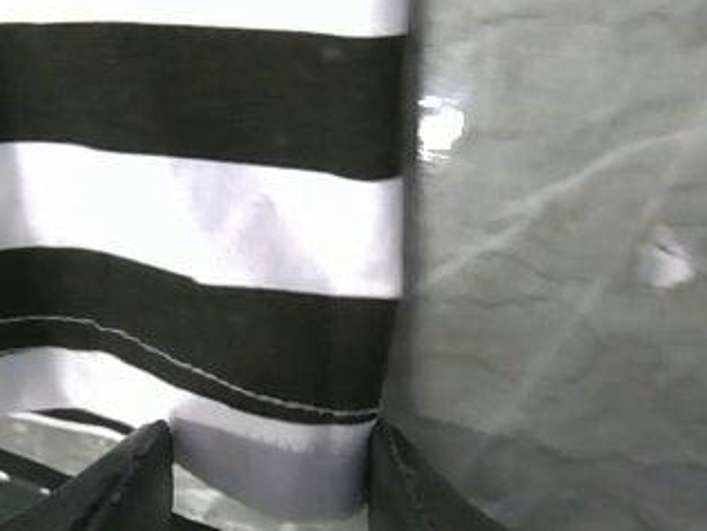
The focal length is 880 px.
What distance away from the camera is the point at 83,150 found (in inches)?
5.85

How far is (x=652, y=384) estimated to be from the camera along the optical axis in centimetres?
12.8

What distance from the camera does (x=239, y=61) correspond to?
0.13 meters

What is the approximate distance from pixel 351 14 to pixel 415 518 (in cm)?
6.8

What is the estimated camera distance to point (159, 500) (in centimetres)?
13.3

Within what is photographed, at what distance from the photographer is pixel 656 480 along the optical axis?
13.2 centimetres

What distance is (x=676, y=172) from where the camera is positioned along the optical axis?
0.387ft

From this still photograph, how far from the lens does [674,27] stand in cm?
11.3

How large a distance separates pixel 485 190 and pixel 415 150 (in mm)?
12

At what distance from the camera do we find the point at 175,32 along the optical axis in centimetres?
13.5

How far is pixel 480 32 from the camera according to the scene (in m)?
0.12

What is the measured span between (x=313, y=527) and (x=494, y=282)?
0.06m

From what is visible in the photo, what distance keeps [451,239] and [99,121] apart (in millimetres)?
62

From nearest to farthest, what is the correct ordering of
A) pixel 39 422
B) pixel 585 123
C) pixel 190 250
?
pixel 585 123 < pixel 190 250 < pixel 39 422

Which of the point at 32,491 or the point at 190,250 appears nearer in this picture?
the point at 190,250

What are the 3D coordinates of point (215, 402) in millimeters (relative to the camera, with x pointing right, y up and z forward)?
(-24, -24, 151)

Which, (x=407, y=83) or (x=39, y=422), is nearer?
(x=407, y=83)

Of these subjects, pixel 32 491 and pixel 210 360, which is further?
pixel 32 491

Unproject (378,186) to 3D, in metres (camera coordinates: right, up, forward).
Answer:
(0.003, 0.011, 0.130)

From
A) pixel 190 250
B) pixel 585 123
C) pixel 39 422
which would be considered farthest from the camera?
pixel 39 422

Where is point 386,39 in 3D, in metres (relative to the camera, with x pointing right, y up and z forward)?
(0.004, 0.031, 0.123)

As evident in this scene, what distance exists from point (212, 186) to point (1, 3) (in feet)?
0.16

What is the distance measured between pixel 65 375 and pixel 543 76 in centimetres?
10.4
